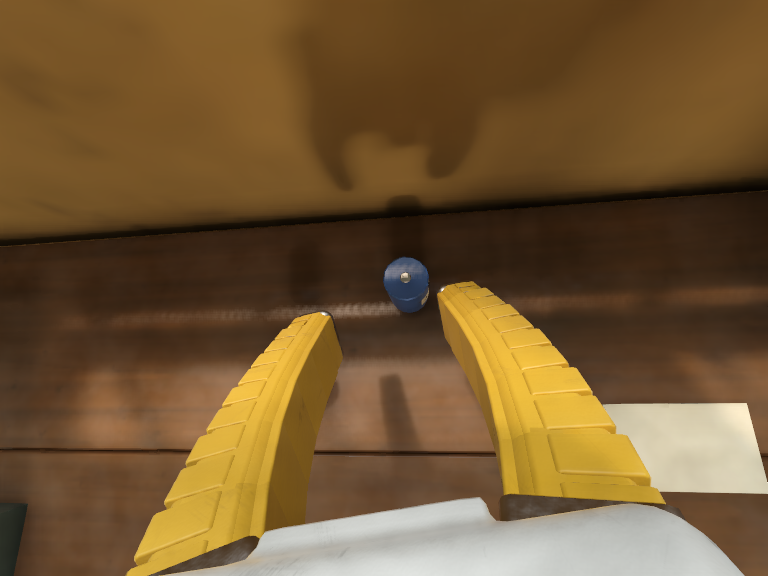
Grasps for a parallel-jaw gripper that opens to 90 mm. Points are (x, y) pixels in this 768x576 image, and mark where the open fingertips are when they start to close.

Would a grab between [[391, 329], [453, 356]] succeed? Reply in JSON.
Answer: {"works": false, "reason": "misses"}

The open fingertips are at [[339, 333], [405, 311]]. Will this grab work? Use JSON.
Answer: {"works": false, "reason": "finger_hits_object"}

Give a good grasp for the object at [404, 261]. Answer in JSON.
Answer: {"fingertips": [[374, 295], [441, 279]]}

